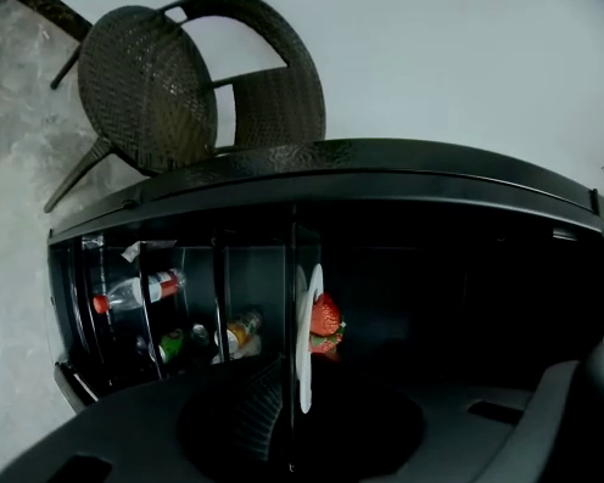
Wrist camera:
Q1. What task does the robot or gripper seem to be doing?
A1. Handling items in a fridge

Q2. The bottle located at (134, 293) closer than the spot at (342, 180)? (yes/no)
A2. No

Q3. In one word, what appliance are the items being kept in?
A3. Fridge

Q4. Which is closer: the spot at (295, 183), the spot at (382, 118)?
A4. The spot at (295, 183)

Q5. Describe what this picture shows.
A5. A sideways view into a dark, open fridge-like cabinet with bottles and other items on its racks and strawberries on a white plate, with a dark woven chair outside it.

